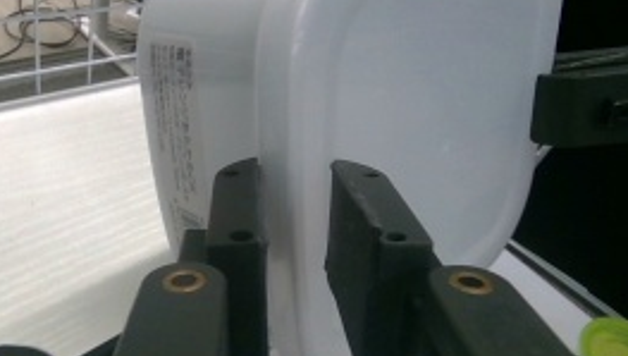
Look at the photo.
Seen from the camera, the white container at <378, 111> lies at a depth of 14.7 cm.
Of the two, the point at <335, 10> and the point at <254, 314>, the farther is the point at <335, 10>.
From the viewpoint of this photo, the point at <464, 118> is 18.2 cm away.
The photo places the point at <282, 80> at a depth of 10.9 cm.
